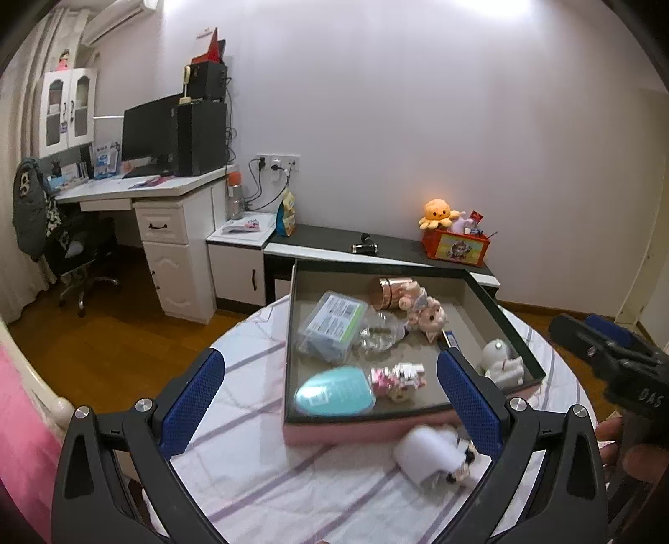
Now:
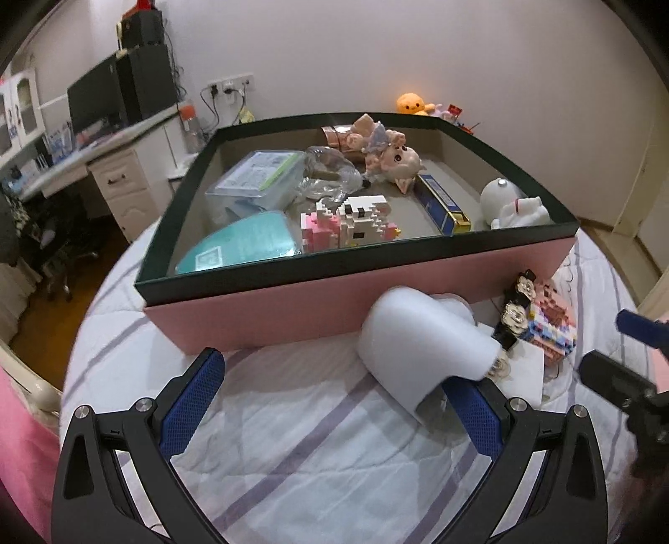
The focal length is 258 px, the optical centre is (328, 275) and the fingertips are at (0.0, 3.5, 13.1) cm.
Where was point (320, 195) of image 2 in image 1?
[377, 345]
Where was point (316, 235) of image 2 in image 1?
[380, 387]
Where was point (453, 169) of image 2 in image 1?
[468, 314]
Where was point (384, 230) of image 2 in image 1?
[418, 386]
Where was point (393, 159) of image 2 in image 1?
[428, 319]
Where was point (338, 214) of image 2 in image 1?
[394, 375]
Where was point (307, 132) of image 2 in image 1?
[365, 276]
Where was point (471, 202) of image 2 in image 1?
[475, 349]
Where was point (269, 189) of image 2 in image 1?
[346, 340]
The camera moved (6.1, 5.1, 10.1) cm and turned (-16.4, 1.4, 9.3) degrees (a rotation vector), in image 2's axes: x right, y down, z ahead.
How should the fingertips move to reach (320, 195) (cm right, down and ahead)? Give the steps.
Same point in image 1: (377, 345)
Lens distortion: too large to triangulate
Depth: about 20.1 cm
Right of the camera: about -0.7 cm
Down from the camera: about -6.4 cm
Offset = (right, down, depth) - fingertips = (-0.7, -6.4, 20.1) - (0.0, 3.5, 13.1) = (-0.7, -9.9, 7.0) cm
Would the fingertips close on that exact spot? no
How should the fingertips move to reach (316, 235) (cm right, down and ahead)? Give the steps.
Same point in image 1: (380, 387)
Lens distortion: too large to triangulate
Depth: about 14.2 cm
Right of the camera = (x - centre x) * depth / focal length = (316 - 328) * 14.2 / 258 = -0.7 cm
Down from the camera = (y - centre y) * depth / focal length = (235 - 275) * 14.2 / 258 = -2.2 cm
Offset = (right, down, depth) - fingertips = (-0.7, -2.2, 14.2) - (0.0, 3.5, 13.1) = (-0.7, -5.7, 1.1) cm
Would the fingertips close on that exact spot? no
